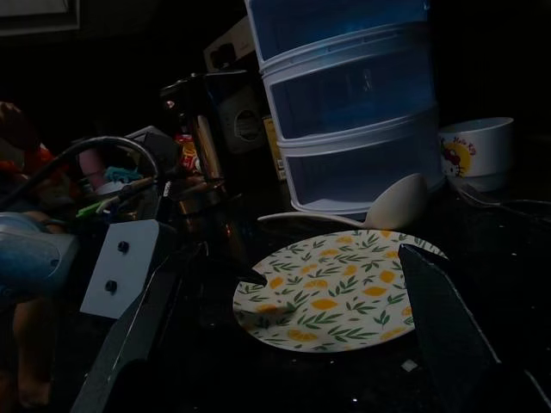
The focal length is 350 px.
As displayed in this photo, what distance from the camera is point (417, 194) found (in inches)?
14.51

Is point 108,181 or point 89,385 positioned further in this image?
point 108,181

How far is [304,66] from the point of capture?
1.448ft

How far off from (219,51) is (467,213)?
32.76 inches

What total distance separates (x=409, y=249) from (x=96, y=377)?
0.085m

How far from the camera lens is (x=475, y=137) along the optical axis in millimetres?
416

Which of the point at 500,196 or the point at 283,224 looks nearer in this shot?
the point at 500,196

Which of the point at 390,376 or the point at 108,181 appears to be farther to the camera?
the point at 108,181

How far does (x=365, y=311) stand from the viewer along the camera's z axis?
0.274 m

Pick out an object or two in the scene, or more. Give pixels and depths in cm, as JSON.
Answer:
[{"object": "plate", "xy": [336, 288], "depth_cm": 31.4}]

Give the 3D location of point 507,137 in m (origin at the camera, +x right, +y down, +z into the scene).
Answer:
(0.279, -0.073, 0.414)

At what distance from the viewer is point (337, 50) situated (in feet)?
1.371

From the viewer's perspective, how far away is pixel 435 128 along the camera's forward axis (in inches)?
18.26

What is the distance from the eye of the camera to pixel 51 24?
1080mm

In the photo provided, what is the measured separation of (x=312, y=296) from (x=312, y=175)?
23.6 cm

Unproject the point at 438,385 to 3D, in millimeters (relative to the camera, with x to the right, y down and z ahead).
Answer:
(40, 45, 83)

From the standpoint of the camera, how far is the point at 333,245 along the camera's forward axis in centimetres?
39.6

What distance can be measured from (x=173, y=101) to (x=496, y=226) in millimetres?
581
